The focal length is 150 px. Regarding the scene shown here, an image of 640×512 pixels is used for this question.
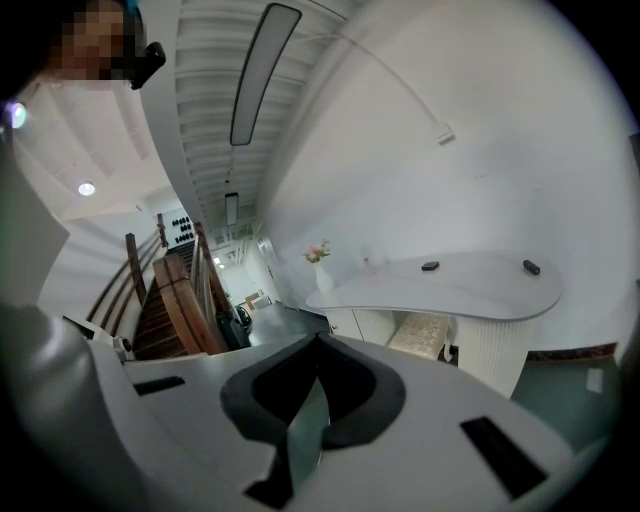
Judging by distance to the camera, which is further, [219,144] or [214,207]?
[214,207]

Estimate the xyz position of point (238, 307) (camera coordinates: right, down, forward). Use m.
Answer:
(-2.085, 1.300, 3.484)

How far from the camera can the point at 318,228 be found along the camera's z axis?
1.554 m

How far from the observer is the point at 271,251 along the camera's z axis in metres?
3.058

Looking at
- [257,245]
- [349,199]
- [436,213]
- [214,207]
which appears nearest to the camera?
[436,213]

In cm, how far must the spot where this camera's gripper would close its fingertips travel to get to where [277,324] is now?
308.8

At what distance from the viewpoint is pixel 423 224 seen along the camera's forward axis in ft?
2.442

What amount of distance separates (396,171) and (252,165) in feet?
6.585

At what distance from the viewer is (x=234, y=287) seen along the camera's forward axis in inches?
150.65

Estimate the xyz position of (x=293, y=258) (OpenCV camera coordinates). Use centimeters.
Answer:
(-41.2, 2.8, 231.3)

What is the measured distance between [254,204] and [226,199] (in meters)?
1.246

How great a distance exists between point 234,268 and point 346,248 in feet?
12.418

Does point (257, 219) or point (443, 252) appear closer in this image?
point (443, 252)

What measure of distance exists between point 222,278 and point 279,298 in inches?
66.63

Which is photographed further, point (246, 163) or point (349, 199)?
point (246, 163)

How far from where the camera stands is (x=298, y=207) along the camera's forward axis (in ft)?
5.641

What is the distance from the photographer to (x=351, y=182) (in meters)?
1.033

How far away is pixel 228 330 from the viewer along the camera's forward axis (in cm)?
172.8

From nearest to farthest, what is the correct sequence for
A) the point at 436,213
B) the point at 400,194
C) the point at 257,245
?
the point at 436,213 < the point at 400,194 < the point at 257,245

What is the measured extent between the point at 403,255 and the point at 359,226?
0.392 meters

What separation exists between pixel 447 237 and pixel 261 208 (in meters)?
2.940

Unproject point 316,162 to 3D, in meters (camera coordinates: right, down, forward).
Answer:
(-0.033, -0.849, 1.231)

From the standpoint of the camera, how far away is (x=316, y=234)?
1.621m

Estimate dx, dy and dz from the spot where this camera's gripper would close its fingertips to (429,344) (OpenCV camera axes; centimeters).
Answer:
(50.5, 34.7, 43.5)

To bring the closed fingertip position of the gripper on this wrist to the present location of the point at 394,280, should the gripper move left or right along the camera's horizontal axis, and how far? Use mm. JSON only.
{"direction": "right", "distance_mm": 355}

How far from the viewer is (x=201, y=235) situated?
2.242m

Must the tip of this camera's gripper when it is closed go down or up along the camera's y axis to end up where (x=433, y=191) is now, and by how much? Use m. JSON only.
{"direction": "up", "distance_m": 0.391}
